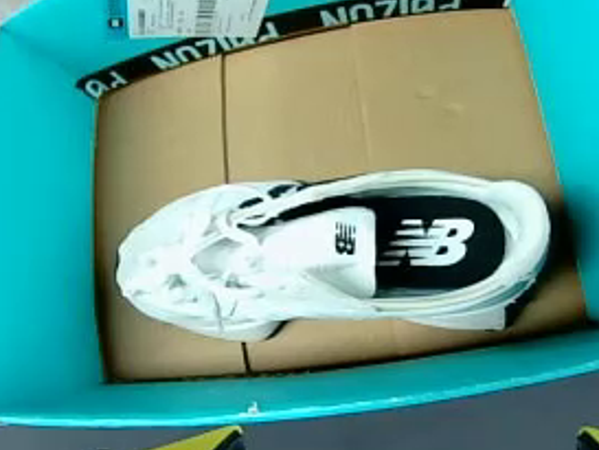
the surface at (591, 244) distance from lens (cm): 25
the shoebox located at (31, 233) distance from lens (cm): 32
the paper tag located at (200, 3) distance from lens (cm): 32
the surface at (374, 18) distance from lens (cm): 36
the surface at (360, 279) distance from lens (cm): 24
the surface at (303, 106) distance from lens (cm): 37
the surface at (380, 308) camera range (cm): 23
